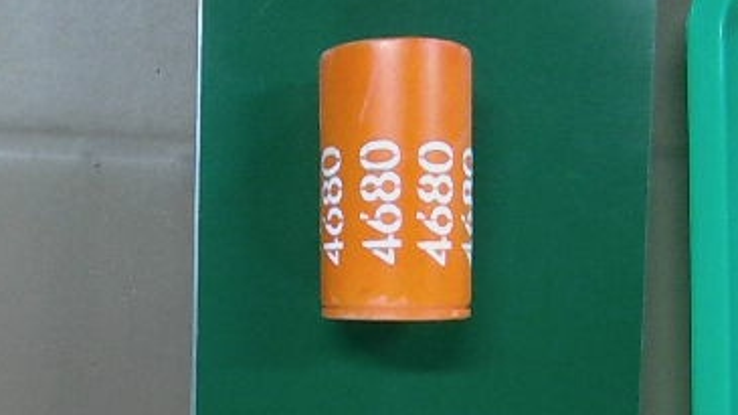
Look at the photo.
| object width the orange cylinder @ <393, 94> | 4.5 centimetres |
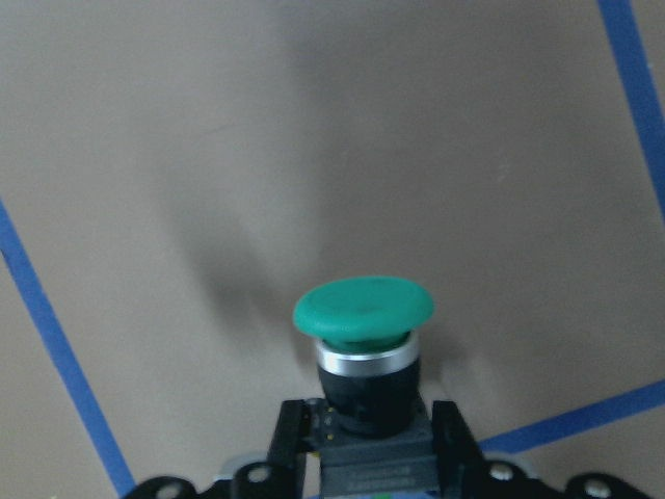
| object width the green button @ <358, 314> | 4.0 centimetres |
